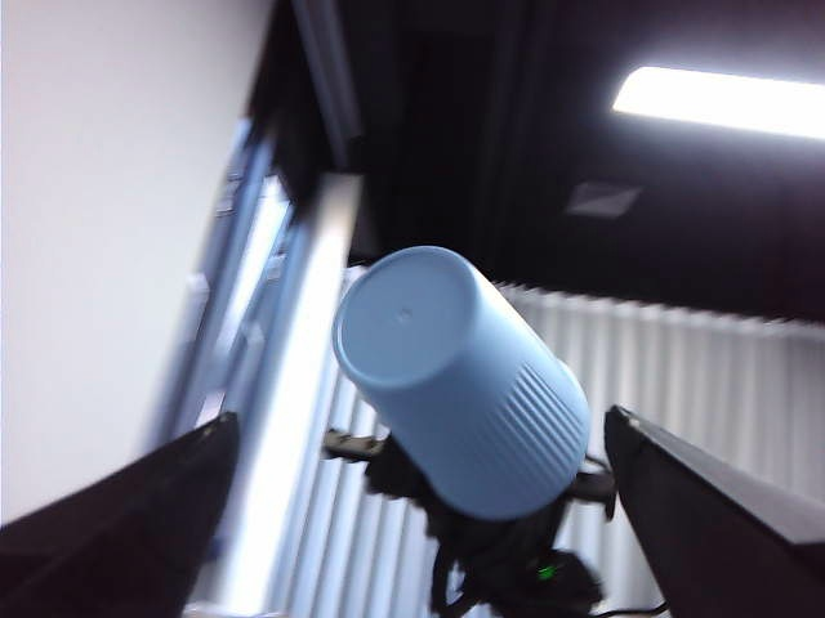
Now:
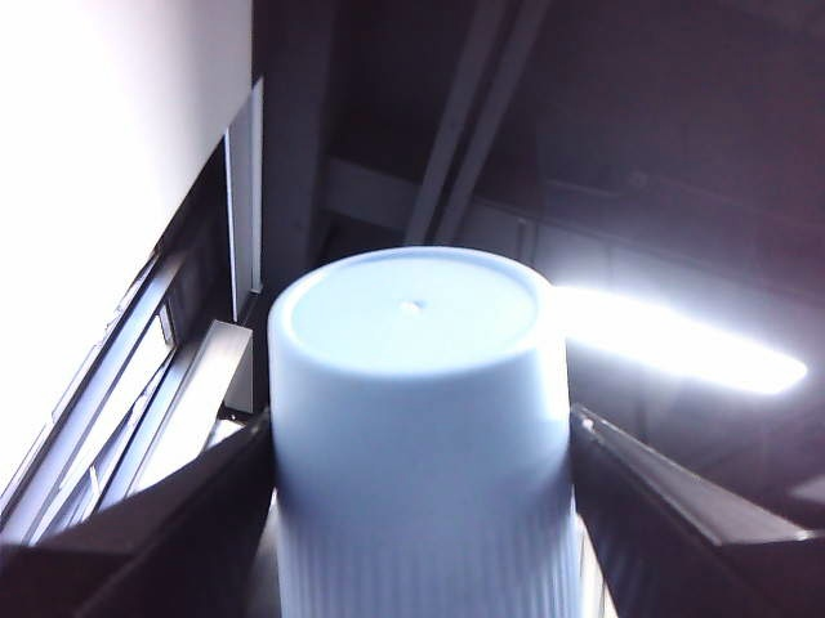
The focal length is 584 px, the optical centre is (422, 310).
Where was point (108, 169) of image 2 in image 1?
[177, 45]
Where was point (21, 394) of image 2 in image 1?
[165, 273]
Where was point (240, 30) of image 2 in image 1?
out of view
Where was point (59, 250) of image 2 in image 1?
[157, 138]
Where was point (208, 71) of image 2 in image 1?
out of view
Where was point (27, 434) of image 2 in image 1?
[181, 305]
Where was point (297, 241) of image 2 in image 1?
[386, 75]
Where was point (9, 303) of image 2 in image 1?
[128, 196]
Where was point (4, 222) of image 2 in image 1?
[98, 123]
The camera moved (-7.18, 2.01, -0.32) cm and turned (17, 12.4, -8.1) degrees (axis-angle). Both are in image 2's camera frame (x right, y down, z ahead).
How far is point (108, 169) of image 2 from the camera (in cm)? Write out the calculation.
In image 1: (177, 45)
Lens distortion: small
With the camera's turn undone = (177, 45) rotated by (-17, -12.4, 8.1) degrees = (75, 177)
Disparity in x = 75 − 108 = -33 px
Pixels from centre = 75 − 422 = -347 px
Depth = (focal length × move right − pixels from centre × move ahead) ÷ disparity = (584 × (-7.18) − (-347) × (-0.32)) ÷ (-33) = (-4193.12 − 111.04) ÷ (-33) = -4304.16 ÷ (-33) = 130.4 cm
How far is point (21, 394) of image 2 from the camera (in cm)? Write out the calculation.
In image 1: (165, 273)
Lens distortion: small
With the camera's turn undone = (165, 273) rotated by (-17, -12.4, 8.1) degrees = (-15, 404)
Disparity in x = -15 − 21 = -36 px
Pixels from centre = -15 − 422 = -437 px
Depth = (focal length × move right − pixels from centre × move ahead) ÷ disparity = (584 × (-7.18) − (-437) × (-0.32)) ÷ (-36) = (-4193.12 − 139.84) ÷ (-36) = -4332.96 ÷ (-36) = 120.4 cm
